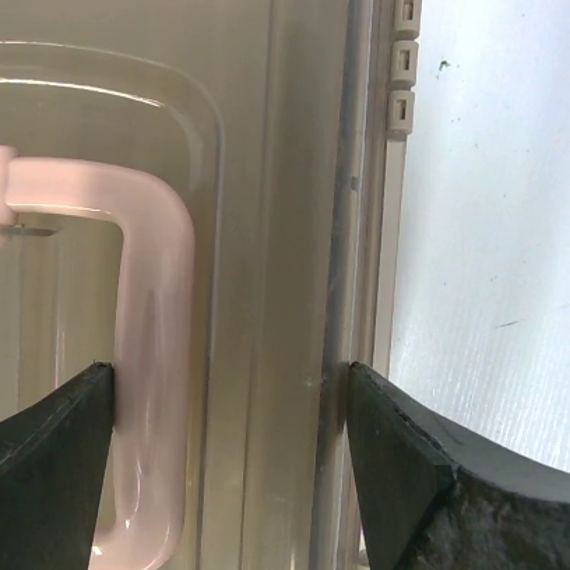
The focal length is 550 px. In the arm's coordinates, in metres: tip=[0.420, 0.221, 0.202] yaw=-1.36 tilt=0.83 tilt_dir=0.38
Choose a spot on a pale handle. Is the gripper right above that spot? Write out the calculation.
Pale handle: at (154, 319)
Where the gripper would land: (228, 379)
Gap right in the image ≈ -0.013 m
Gap up in the image ≈ 0.018 m
Image right, in the arm's axes = (cos(yaw), sin(yaw)) = (cos(-1.36), sin(-1.36)) = (0.209, -0.978)
Image up, in the arm's axes = (-sin(yaw), cos(yaw)) = (0.978, 0.209)
Move = gap right × image right + gap up × image up = -0.013 × (0.209, -0.978) + 0.018 × (0.978, 0.209) = (0.015, 0.016) m
Goal = tip + move = (0.420, 0.221) + (0.015, 0.016) = (0.435, 0.237) m
Length of the move = √(0.015² + 0.016²) = 0.022 m
Lined up (within 0.02 m)? 0.022 ≥ 0.02, so no
